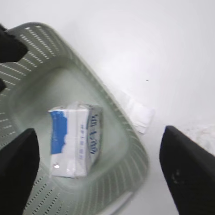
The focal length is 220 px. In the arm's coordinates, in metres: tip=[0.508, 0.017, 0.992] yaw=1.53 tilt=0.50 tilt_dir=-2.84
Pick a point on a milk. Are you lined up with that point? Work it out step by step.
Milk: pixel (75, 141)
Going straight down, the gripper lands at: (124, 121)
Gap right in the image ≈ -0.050 m
Gap up in the image ≈ -0.016 m
Image right, in the arm's axes = (cos(yaw), sin(yaw)) = (cos(1.53), sin(1.53)) = (0.041, 0.999)
Image up, in the arm's axes = (-sin(yaw), cos(yaw)) = (-0.999, 0.041)
Move = gap right × image right + gap up × image up = -0.050 × (0.041, 0.999) + (-0.016) × (-0.999, 0.041) = (0.014, -0.051) m
Target = tip + move = (0.508, 0.017) + (0.014, -0.051) = (0.522, -0.034) m
Length of the move = √(0.014² + (-0.051)²) = 0.053 m
Lined up (within 0.02 m)? 0.053 ≥ 0.02, so no
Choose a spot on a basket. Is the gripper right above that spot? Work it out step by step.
Basket: pixel (106, 114)
Going straight down, the gripper lands at: (124, 121)
Gap right in the image ≈ -0.027 m
Gap up in the image ≈ 0.011 m
Image right, in the arm's axes = (cos(yaw), sin(yaw)) = (cos(1.53), sin(1.53)) = (0.041, 0.999)
Image up, in the arm's axes = (-sin(yaw), cos(yaw)) = (-0.999, 0.041)
Move = gap right × image right + gap up × image up = -0.027 × (0.041, 0.999) + 0.011 × (-0.999, 0.041) = (-0.012, -0.027) m
Target = tip + move = (0.508, 0.017) + (-0.012, -0.027) = (0.496, -0.010) m
Length of the move = √((-0.012)² + (-0.027)²) = 0.030 m
Lined up (within 0.02 m)? 0.030 ≥ 0.02, so no
